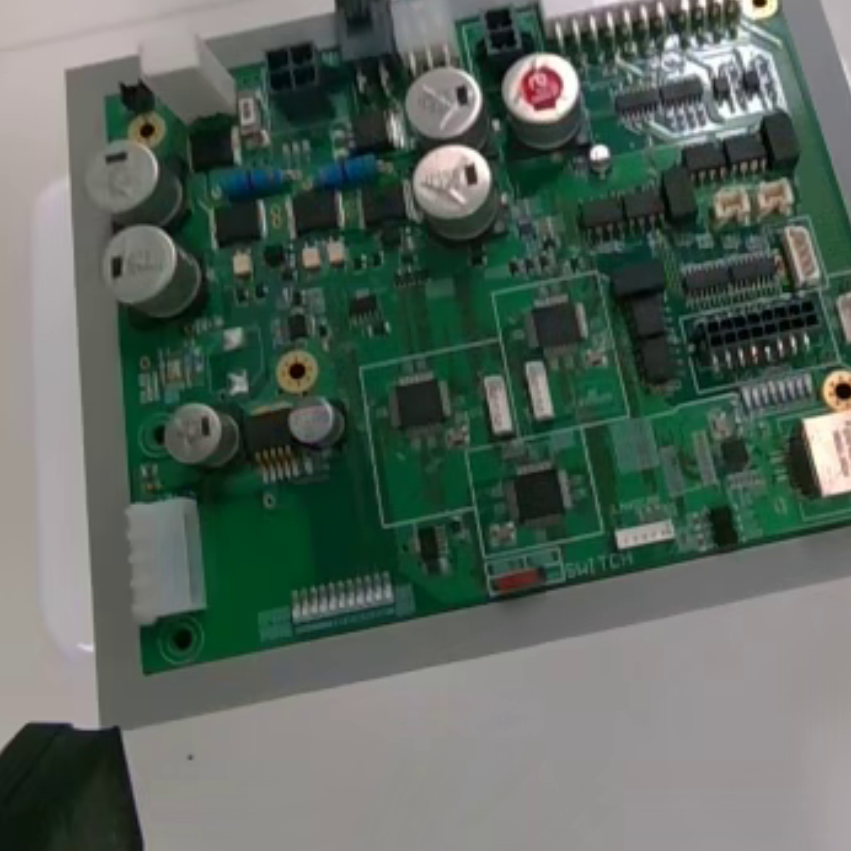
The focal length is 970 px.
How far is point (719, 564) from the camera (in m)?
0.205
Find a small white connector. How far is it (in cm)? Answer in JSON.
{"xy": [166, 547], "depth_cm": 20.5}
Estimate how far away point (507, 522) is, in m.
0.209
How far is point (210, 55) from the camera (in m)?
0.228
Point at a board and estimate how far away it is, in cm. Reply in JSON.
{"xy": [697, 411], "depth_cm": 21.4}
